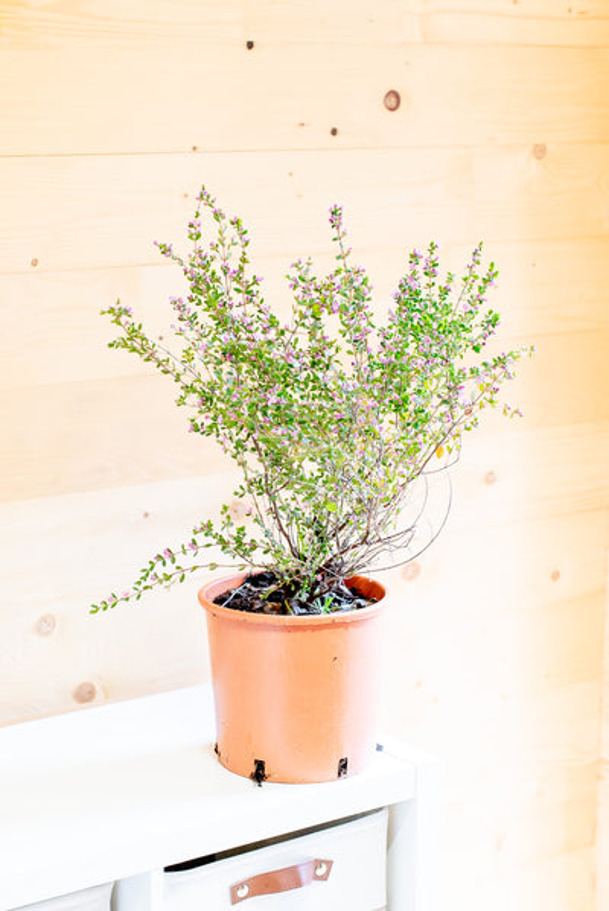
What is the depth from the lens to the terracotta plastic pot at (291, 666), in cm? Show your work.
Edge pixels: (244, 574), (244, 777)
Actual span across the view ~ 20.7 cm
Span in the image = 777 - 574 = 203 px
Focal length ~ 2010 px
Distance = focal length * actual span / span in the image = 2010 * 20.7 / 203 = 205.0 cm
